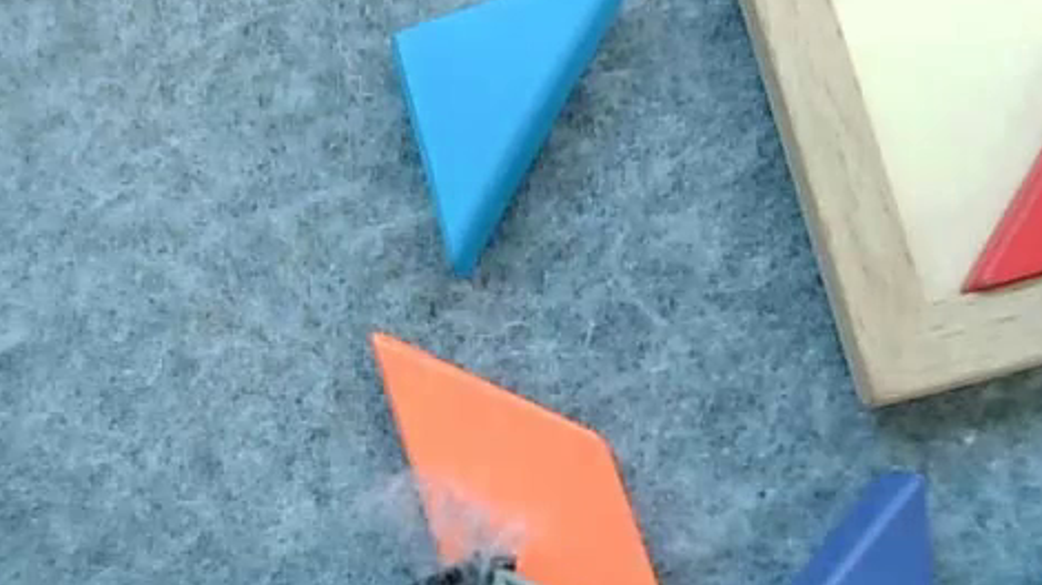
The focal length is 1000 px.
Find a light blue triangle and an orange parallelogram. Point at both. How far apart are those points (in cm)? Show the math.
Light blue triangle: pixel (488, 69), depth ≈ 13.4 cm
Orange parallelogram: pixel (488, 450), depth ≈ 12.9 cm
Offset in the image plane ≈ 5.1 cm
Depth offset = 13.4 - 12.9 = 0.5 cm
Total distance = √(offset in the image plane² + depth offset²) = √(5.1² + 0.5²) = 5.1 cm
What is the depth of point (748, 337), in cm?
13.4
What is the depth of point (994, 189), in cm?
12.9
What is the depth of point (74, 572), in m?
0.15
